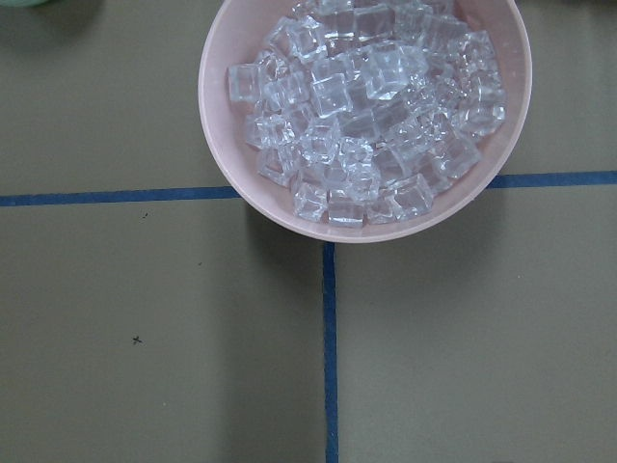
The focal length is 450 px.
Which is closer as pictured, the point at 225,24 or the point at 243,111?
the point at 225,24

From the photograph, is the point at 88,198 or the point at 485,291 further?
the point at 88,198

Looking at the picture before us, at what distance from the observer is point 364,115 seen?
0.30m

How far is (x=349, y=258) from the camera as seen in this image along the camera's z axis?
364 mm

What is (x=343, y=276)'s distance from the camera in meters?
0.36

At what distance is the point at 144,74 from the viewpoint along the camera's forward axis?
399 millimetres

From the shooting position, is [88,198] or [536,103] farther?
[88,198]

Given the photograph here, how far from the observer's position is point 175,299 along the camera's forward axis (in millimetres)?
381

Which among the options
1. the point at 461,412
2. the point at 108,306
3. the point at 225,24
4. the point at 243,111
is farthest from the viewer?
the point at 108,306

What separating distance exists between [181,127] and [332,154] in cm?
15.7

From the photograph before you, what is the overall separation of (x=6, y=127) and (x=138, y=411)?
0.29 m

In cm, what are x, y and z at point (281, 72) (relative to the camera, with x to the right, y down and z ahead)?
(-2.1, -11.3, 32.2)

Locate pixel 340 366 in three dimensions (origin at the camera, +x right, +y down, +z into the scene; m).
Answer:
(0.025, 0.109, 0.359)

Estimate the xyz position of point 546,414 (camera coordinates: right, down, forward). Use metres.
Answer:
(0.179, 0.139, 0.336)

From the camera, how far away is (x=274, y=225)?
37.4 centimetres

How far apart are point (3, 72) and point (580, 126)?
0.51 metres

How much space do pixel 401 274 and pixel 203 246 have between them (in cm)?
16.7

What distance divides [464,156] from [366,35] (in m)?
0.11

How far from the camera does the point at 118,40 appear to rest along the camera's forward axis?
0.41 m

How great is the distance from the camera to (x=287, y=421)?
36.1 centimetres

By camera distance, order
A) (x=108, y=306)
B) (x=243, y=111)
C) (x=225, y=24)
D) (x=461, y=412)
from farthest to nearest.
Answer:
1. (x=108, y=306)
2. (x=461, y=412)
3. (x=243, y=111)
4. (x=225, y=24)

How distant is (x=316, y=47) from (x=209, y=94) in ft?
0.28

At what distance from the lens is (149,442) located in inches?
14.82
